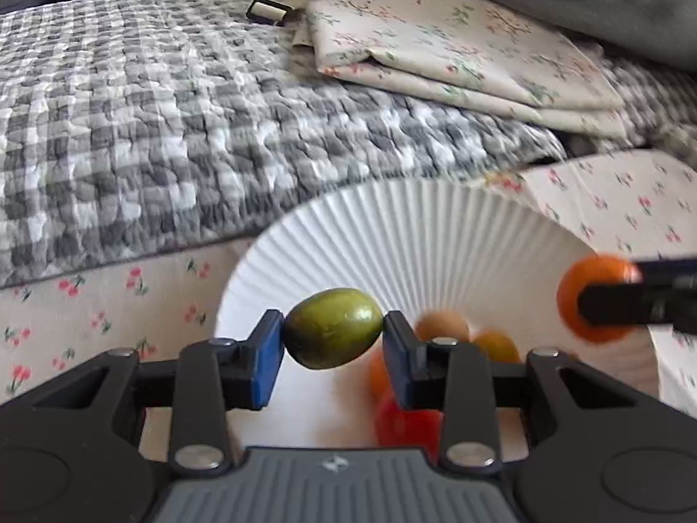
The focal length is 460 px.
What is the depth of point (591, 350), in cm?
20.7
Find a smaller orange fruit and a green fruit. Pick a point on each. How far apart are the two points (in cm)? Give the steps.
Smaller orange fruit: at (503, 345), depth ≈ 20.2 cm
Green fruit: at (338, 322), depth ≈ 13.6 cm
Gap across the image ≈ 8.4 cm
Depth gap = 20.2 − 13.6 = 6.6 cm
Total distance = √(gap across the image² + depth gap²) = √(8.4² + 6.6²) = 10.7 cm
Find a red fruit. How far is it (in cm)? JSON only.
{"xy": [397, 426], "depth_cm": 15.8}
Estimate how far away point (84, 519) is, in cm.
4.3
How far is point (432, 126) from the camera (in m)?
0.344
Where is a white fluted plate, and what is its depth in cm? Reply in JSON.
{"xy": [421, 244], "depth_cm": 26.2}
